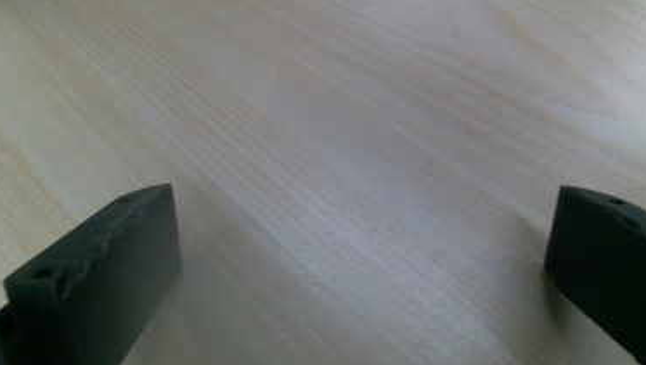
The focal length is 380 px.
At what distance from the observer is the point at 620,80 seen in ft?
0.41

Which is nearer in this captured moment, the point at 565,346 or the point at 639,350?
the point at 639,350

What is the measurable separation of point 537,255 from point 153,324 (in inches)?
3.94

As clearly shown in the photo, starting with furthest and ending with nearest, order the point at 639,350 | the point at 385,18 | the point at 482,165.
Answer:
the point at 385,18 → the point at 482,165 → the point at 639,350

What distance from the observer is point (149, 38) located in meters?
0.13

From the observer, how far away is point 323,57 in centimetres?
13.0

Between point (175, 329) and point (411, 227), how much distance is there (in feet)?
0.21

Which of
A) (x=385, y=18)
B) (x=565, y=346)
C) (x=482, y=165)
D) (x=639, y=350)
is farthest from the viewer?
(x=385, y=18)

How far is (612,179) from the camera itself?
10.9 cm

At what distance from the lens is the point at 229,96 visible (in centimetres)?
12.3

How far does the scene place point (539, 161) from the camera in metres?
0.11

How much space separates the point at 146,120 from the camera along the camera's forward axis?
0.391ft

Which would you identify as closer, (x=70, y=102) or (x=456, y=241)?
(x=456, y=241)

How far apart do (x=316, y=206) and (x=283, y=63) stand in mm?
54

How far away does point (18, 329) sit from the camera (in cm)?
5.4

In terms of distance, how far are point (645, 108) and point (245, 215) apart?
13.2 cm

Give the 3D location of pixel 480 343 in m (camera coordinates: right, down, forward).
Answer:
(0.038, 0.039, 0.090)

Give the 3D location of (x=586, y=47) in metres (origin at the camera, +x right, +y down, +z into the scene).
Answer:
(0.094, -0.048, 0.131)

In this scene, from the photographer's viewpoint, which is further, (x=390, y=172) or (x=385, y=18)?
(x=385, y=18)

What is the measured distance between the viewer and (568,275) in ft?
0.26

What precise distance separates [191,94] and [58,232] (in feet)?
0.18

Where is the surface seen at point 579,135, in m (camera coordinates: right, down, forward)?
(0.080, -0.015, 0.115)

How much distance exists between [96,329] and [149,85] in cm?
8.8
